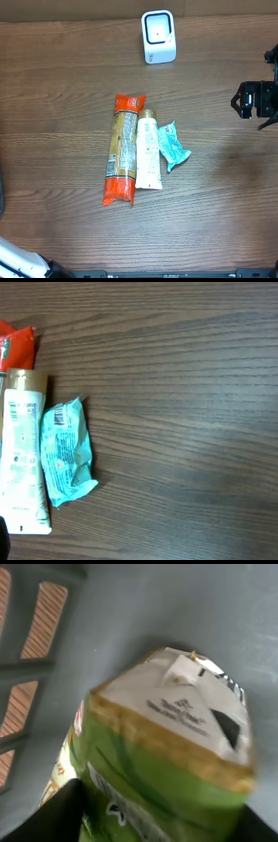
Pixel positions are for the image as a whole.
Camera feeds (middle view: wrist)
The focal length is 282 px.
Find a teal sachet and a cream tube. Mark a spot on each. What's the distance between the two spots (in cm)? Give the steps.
Teal sachet: pixel (67, 448), depth ≈ 33.4 cm
Cream tube: pixel (24, 452), depth ≈ 34.0 cm
Gap across the image ≈ 5.5 cm
Depth gap = 34.0 - 33.4 = 0.6 cm
Total distance = √(gap across the image² + depth gap²) = √(5.5² + 0.6²) = 5.5 cm
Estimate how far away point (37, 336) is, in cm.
37.8
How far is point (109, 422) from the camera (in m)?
0.347
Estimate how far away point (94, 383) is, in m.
0.353
